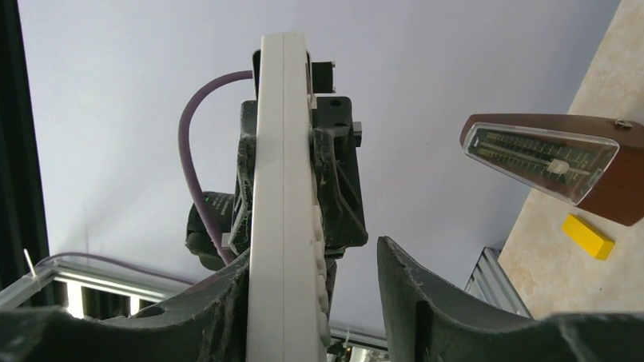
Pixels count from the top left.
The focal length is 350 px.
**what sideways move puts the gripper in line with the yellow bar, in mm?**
It comes to 315 mm to the right.

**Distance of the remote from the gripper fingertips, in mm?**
About 44 mm from the remote.

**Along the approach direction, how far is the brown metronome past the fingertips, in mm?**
Close to 179 mm.

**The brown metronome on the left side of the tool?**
no

